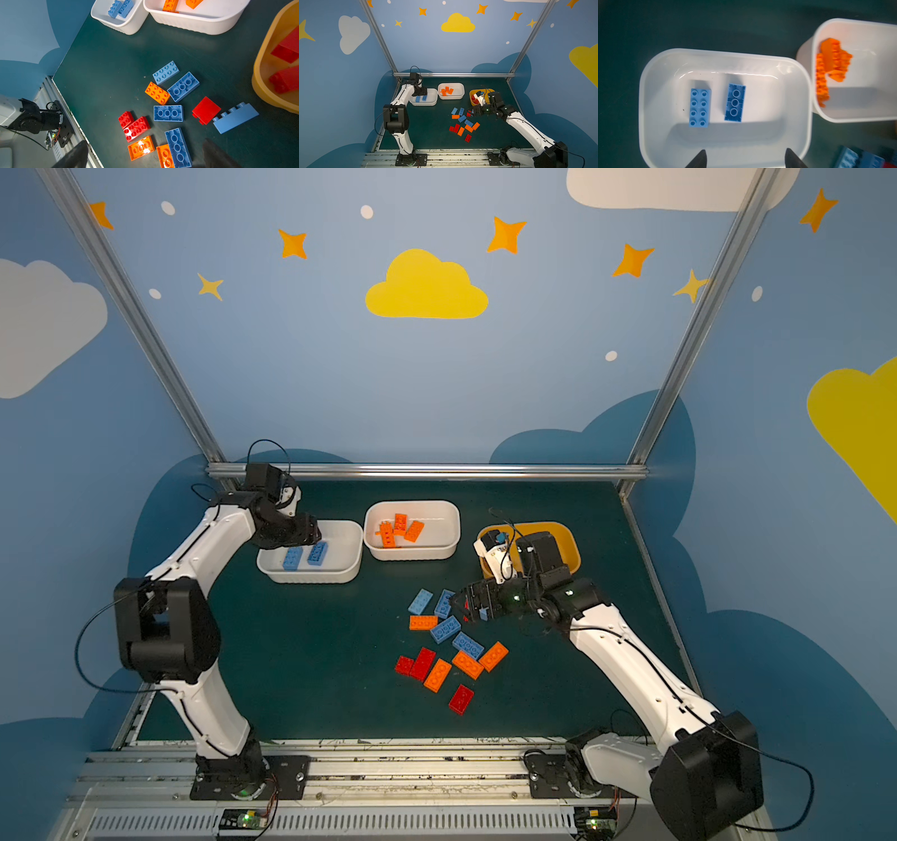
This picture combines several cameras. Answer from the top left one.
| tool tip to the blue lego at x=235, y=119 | 18.9 cm |
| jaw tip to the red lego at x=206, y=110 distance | 17.4 cm |
